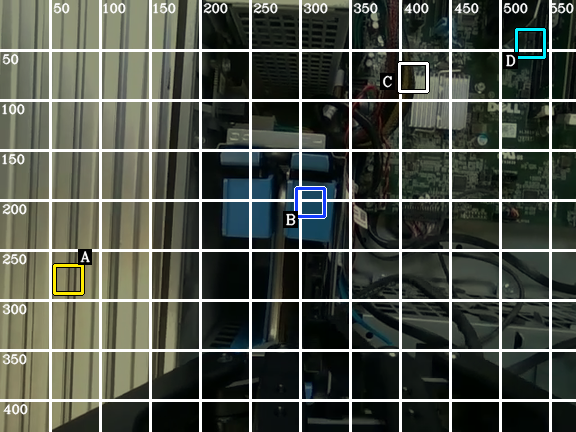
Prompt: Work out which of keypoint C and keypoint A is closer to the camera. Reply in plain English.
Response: It looks like keypoint C is nearer.

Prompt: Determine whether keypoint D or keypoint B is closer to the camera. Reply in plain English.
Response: It's keypoint B.

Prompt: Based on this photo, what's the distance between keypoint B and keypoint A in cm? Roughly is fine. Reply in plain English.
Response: About 27 centimeters apart.

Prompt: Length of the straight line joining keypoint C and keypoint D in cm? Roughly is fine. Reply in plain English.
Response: Somewhere around 14 centimeters.

